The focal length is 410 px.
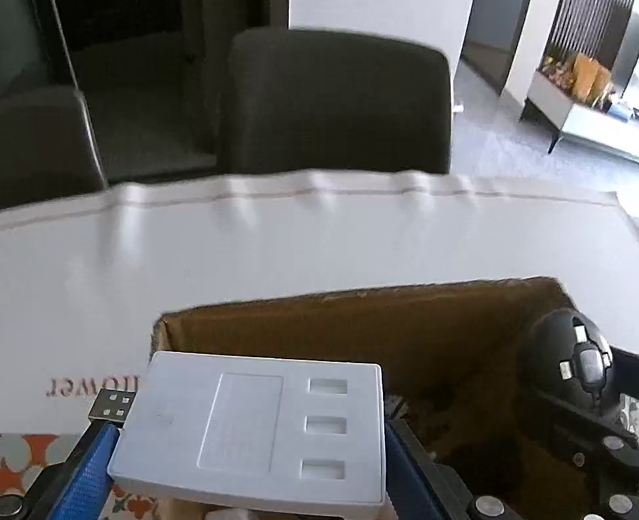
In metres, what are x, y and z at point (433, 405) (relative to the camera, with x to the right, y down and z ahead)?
(0.096, 0.114, 0.307)

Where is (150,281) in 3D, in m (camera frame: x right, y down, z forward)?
(-0.164, 0.018, 0.371)

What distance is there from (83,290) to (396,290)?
1.025 feet

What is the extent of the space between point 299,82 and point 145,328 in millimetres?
439

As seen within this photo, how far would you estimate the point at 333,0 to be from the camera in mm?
1051

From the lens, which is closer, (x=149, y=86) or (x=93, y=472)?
(x=93, y=472)

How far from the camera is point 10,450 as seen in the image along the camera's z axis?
0.240 meters

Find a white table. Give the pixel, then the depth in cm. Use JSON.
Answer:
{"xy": [54, 292], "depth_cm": 34.8}

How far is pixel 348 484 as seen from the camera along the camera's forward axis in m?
0.093

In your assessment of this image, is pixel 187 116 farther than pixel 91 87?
No

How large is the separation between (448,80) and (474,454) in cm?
57.5

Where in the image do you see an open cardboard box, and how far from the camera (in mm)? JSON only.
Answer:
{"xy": [469, 300], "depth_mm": 215}

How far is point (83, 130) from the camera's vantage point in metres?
0.436

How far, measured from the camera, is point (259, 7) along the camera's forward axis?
1.124m

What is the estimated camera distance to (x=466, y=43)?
10.376 ft

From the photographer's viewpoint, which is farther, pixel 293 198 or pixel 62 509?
pixel 293 198

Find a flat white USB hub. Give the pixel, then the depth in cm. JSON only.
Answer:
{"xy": [252, 431], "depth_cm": 10.3}

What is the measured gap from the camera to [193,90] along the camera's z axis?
1.475 metres

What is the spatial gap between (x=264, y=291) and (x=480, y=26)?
3646mm

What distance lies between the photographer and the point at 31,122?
1.354 feet
